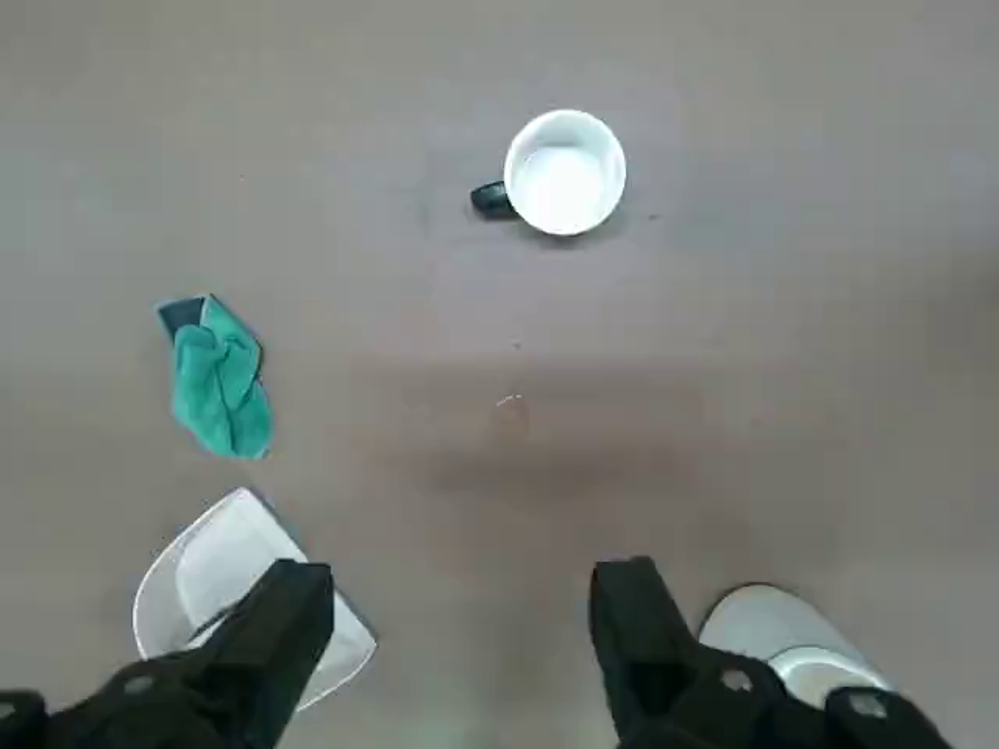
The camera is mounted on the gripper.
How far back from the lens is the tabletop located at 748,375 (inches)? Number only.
23.0

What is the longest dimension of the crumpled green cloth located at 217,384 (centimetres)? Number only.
15.6

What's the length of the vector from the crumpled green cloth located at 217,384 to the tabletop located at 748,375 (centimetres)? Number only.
50.6

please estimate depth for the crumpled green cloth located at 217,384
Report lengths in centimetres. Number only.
56.5

